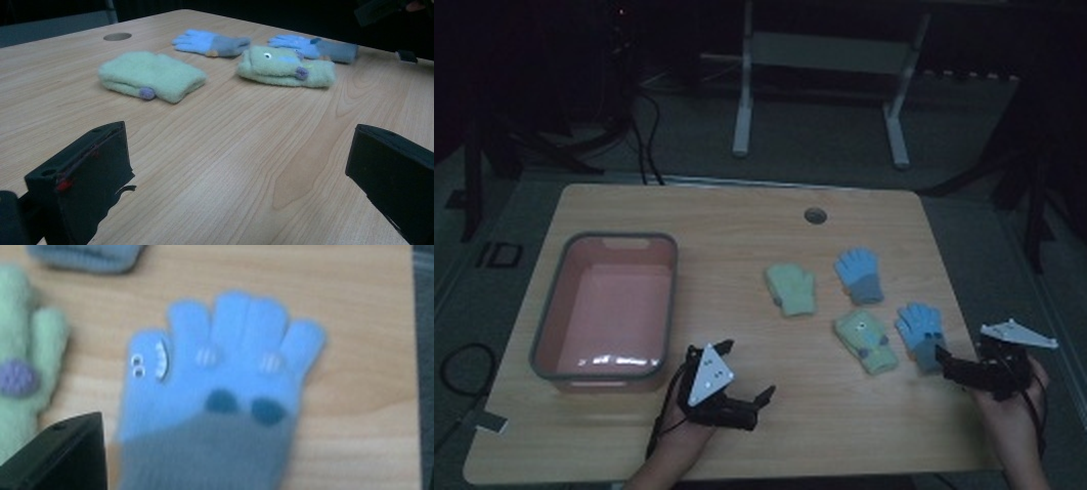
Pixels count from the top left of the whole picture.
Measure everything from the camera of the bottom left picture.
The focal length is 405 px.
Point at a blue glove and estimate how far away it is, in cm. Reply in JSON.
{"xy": [206, 426], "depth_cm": 15.8}
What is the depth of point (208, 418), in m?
0.16
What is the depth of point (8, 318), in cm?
17.1
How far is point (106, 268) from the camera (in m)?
0.21
